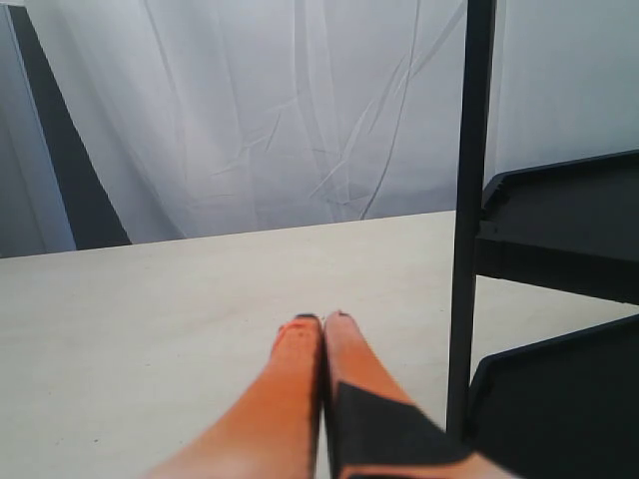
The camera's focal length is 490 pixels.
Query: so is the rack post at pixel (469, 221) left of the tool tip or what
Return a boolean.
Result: False
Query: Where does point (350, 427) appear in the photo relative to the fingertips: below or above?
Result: Point (350, 427) appears below the fingertips in the photo.
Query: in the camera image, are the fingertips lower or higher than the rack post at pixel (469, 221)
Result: The fingertips are lower in the camera image.
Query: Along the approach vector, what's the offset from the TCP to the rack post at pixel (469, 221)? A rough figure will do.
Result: 15 centimetres ahead.
